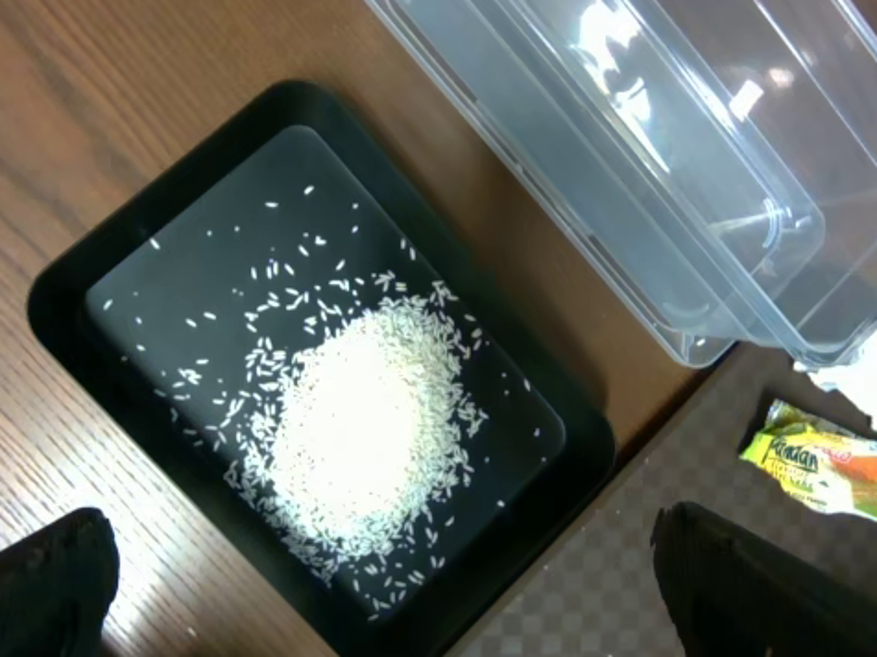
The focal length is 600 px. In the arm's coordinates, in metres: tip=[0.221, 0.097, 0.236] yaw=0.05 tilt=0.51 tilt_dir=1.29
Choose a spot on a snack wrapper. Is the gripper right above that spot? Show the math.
Snack wrapper: pixel (850, 475)
Where the gripper would land: (299, 398)
Error right in the picture ~ 0.348 m
Error up in the picture ~ -0.051 m
Picture right, in the arm's axes = (cos(yaw), sin(yaw)) = (cos(0.05), sin(0.05)) = (0.999, 0.050)
Picture up, in the arm's axes = (-sin(yaw), cos(yaw)) = (-0.050, 0.999)
Move = error right * picture right + error up * picture up = 0.348 * (0.999, 0.050) + (-0.051) * (-0.050, 0.999) = (0.350, -0.034) m
Goal = tip + move = (0.221, 0.097) + (0.350, -0.034) = (0.571, 0.063) m
Length of the move = sqrt(0.350**2 + (-0.034)**2) = 0.352 m
Lined up (within 0.02 m)? 0.352 >= 0.02, so no
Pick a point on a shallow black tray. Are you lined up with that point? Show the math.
Shallow black tray: pixel (161, 261)
Where the gripper would land: (299, 398)
Error right in the picture ~ -0.075 m
Error up in the picture ~ 0.075 m
Picture right, in the arm's axes = (cos(yaw), sin(yaw)) = (cos(0.05), sin(0.05)) = (0.999, 0.050)
Picture up, in the arm's axes = (-sin(yaw), cos(yaw)) = (-0.050, 0.999)
Move = error right * picture right + error up * picture up = -0.075 * (0.999, 0.050) + 0.075 * (-0.050, 0.999) = (-0.079, 0.071) m
Goal = tip + move = (0.221, 0.097) + (-0.079, 0.071) = (0.142, 0.168) m
Length of the move = sqrt((-0.079)**2 + 0.071**2) = 0.106 m
Lined up (within 0.02 m)? 0.106 >= 0.02, so no
